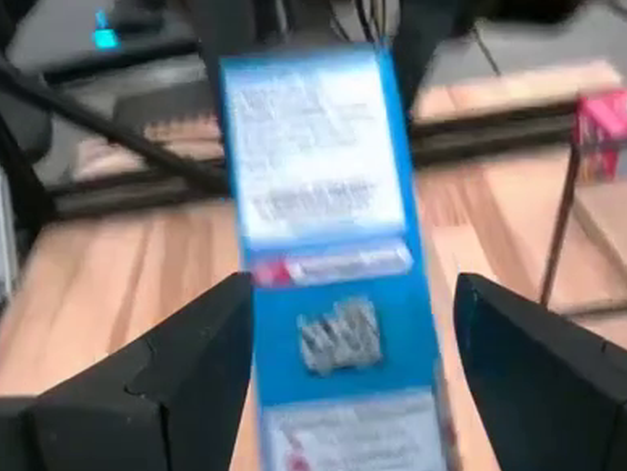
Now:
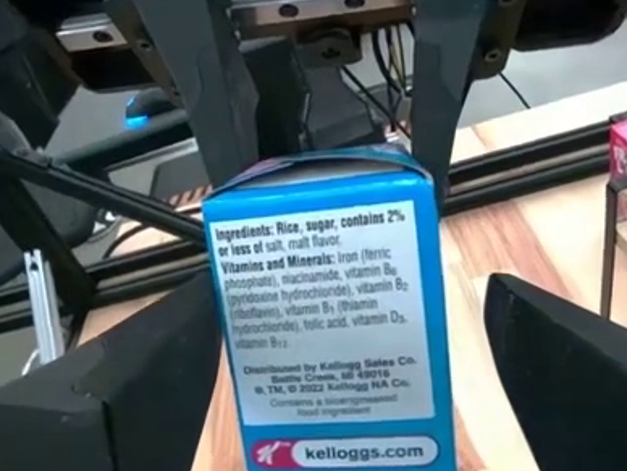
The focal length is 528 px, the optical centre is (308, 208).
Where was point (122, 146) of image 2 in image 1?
[89, 65]
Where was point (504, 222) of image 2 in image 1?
[466, 179]
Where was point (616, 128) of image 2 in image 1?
[583, 100]
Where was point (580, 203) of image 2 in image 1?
[541, 167]
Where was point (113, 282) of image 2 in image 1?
[77, 204]
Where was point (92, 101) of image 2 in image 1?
[59, 14]
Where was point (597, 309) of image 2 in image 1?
[542, 270]
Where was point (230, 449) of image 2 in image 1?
hidden
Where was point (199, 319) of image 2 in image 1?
on the gripper
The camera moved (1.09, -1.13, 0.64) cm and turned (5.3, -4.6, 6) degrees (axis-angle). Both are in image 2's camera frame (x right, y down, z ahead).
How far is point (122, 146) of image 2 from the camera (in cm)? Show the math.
Match in image 1: (89, 65)
Lens distortion: small
Corrected for the turn = (89, 65) rotated by (-5.3, 4.6, -6) degrees = (130, 140)
Parallax in x = 130 - 122 = 8 px, too small to triangulate
Estimated depth ≈ 92.4 cm
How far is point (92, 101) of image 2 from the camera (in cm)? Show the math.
Match in image 1: (59, 14)
Lens distortion: small
Corrected for the turn = (59, 14) rotated by (-5.3, 4.6, -6) degrees = (100, 96)
Parallax in x = 100 - 92 = 8 px, too small to triangulate
Estimated depth ≈ 111.0 cm
